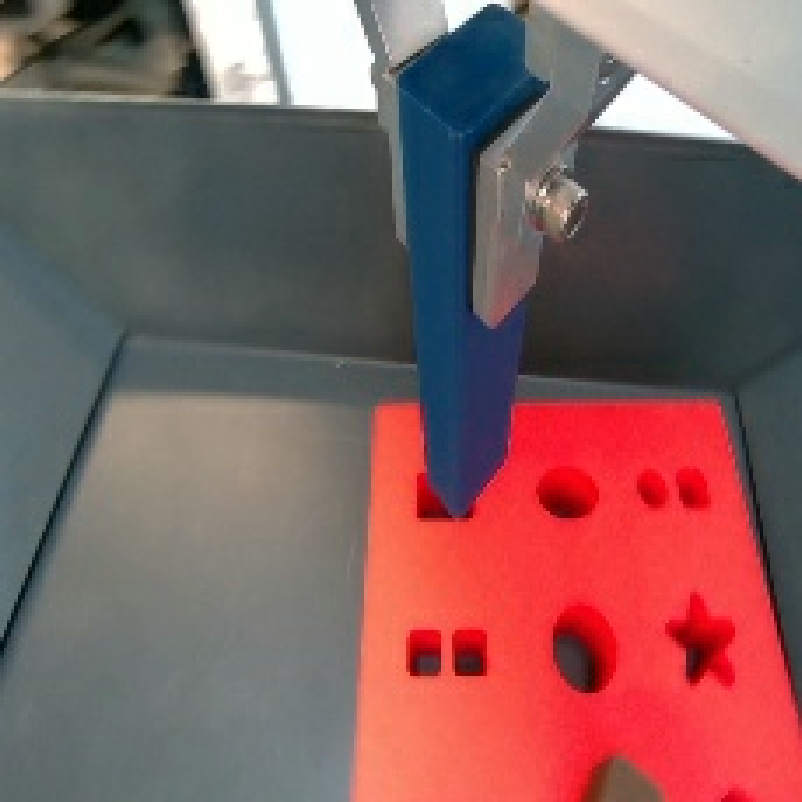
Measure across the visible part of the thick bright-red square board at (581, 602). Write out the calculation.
True size ≈ 22.9 cm
Edge pixels: (365, 602), (768, 602)
Apparent size = 768 - 365 = 403 px
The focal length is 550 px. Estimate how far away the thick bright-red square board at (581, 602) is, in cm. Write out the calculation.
Distance = focal length · true size / apparent size = 550 · 22.9 / 403 = 31.3 cm
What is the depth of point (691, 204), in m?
0.349
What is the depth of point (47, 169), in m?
0.372
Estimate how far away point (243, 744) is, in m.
0.323
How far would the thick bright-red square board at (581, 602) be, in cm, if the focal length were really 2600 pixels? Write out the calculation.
Distance = focal length · true size / apparent size = 2600 · 22.9 / 403 = 147.7 cm
